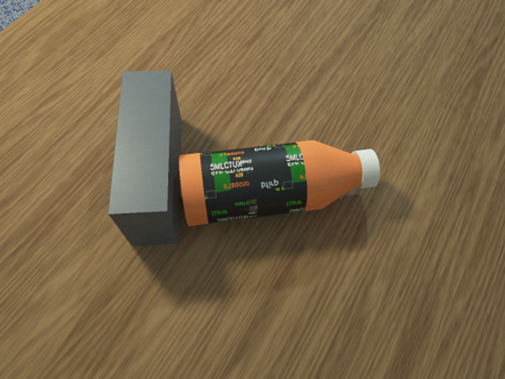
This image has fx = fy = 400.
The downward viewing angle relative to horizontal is 63 deg.
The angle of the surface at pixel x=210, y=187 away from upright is 62 deg.
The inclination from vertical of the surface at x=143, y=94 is 90 deg.
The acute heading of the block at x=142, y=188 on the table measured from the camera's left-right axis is 86 deg.
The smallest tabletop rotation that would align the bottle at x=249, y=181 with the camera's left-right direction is 9 deg.
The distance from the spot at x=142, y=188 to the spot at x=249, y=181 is 0.073 meters.
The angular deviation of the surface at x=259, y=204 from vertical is 25 deg.
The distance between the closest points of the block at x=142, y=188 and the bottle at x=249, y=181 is 0.005 meters.
